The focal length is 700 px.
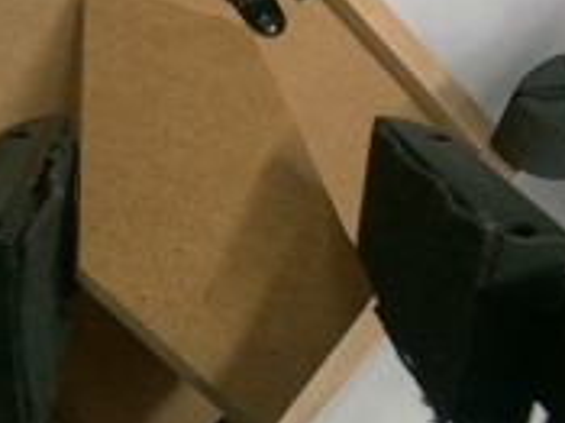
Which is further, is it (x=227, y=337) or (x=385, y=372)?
(x=385, y=372)

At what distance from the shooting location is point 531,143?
0.478 feet

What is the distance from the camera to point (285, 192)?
0.098 m

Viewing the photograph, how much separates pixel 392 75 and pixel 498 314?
94mm

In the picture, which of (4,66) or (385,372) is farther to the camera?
(385,372)

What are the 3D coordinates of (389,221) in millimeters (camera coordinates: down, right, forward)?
(1, 12, 90)

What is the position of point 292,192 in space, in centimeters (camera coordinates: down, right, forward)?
(-0.3, 0.1, 9.9)

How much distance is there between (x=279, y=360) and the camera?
0.081 metres

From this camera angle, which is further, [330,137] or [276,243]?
[330,137]

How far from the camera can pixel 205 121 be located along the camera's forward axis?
0.331 feet

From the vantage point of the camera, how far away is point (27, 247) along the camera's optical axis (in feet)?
0.212

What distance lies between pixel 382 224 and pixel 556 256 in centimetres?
2.4

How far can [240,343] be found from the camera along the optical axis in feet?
0.258

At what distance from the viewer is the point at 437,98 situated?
15.7 cm

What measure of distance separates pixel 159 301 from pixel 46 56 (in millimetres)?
66

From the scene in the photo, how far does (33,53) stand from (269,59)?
1.92 inches

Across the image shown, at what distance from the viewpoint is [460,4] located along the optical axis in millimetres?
221

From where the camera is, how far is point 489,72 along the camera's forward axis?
21.6cm

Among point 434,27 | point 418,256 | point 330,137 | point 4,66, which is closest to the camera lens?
point 418,256

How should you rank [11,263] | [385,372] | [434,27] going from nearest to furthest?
[11,263]
[385,372]
[434,27]

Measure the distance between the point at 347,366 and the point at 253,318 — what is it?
0.052m

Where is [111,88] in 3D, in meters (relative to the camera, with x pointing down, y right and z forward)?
(-0.018, -0.025, 0.098)

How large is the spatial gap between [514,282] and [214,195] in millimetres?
37
